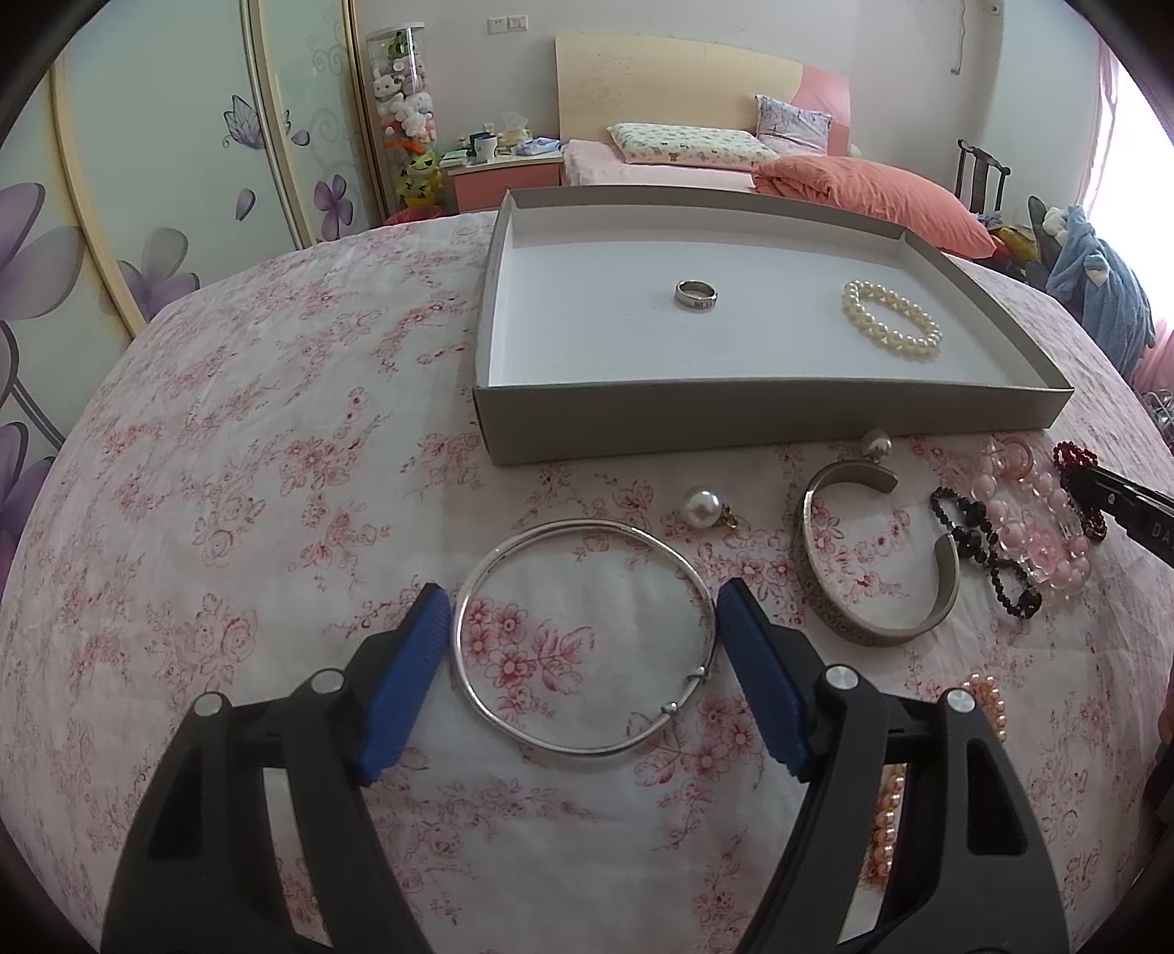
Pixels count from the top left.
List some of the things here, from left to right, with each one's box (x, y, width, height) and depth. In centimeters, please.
1. white shallow box: [474, 186, 598, 278], 20.6 cm
2. silver ring: [675, 280, 43, 30], 21.9 cm
3. pearl earring: [681, 486, 56, 43], 13.3 cm
4. coral pink pillow: [754, 156, 242, 103], 84.5 cm
5. silver cuff bracelet: [792, 459, 168, 188], 11.3 cm
6. white pearl bracelet: [844, 280, 97, 76], 20.6 cm
7. pearl earring: [861, 429, 32, 35], 14.8 cm

